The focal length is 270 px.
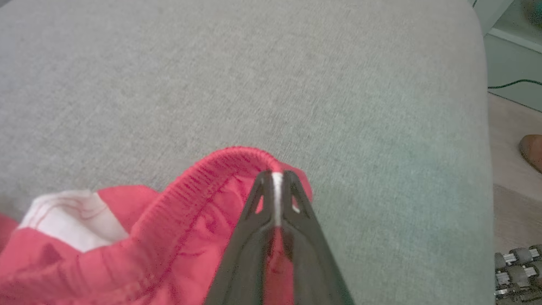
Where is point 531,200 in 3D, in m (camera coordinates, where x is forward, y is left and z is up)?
(0.511, -0.533, -0.098)

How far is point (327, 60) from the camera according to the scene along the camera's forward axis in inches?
8.97

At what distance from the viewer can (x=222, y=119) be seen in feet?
0.594

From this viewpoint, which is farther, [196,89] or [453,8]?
[453,8]

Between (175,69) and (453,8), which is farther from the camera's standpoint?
(453,8)

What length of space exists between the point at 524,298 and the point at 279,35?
0.405 metres

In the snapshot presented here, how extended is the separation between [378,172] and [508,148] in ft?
2.008

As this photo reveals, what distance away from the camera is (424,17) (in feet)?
0.957

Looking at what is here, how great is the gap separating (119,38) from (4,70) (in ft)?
0.277

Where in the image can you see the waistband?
(200, 180)

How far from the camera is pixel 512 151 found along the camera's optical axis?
57.4 cm

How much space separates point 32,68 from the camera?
7.58 inches

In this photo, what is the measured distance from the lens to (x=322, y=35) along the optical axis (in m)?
0.244

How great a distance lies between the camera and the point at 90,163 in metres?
0.156

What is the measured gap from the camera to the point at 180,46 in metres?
0.214

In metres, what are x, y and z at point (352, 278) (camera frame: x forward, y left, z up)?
(0.147, -0.046, -0.071)

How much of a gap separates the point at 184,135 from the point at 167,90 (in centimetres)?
4.1

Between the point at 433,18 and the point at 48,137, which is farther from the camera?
the point at 433,18
